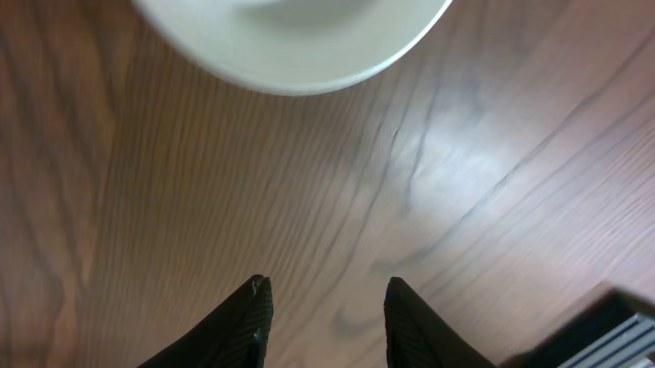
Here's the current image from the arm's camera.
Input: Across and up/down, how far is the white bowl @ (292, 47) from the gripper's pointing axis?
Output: 1.6 centimetres to the left, 6.4 centimetres up
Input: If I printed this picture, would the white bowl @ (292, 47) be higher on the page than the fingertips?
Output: yes
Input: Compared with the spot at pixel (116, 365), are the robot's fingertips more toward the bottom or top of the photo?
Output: top
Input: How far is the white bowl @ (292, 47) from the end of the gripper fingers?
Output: ~11.6 centimetres
